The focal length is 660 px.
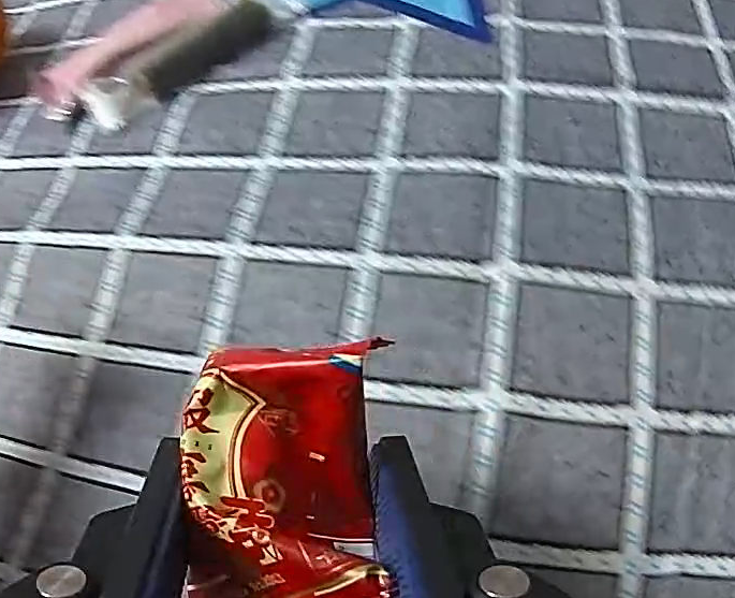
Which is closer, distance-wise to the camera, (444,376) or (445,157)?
(444,376)

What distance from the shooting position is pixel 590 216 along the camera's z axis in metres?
0.197

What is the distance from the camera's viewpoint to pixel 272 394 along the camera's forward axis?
0.117 metres

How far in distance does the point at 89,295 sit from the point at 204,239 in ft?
0.145

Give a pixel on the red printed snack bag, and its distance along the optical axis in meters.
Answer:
(278,509), 0.110 meters

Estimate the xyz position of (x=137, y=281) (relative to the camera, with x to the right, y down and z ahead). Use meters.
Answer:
(-0.075, -0.006, 0.209)

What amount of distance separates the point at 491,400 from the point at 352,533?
0.066 m

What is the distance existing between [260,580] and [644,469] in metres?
0.110

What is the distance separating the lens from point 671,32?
0.759ft

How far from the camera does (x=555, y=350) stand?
7.06 inches

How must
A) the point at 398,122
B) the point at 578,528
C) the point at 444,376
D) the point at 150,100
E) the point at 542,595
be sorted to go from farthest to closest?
1. the point at 150,100
2. the point at 398,122
3. the point at 444,376
4. the point at 578,528
5. the point at 542,595

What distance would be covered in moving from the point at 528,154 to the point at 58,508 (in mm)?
185

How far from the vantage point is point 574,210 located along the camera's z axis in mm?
199

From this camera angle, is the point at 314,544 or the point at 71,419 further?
the point at 71,419

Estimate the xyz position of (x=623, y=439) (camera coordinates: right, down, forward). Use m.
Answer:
(0.069, 0.037, 0.165)

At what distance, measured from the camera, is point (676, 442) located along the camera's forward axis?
0.534 feet

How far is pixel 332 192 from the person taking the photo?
0.214m

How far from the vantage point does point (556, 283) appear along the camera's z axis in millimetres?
188
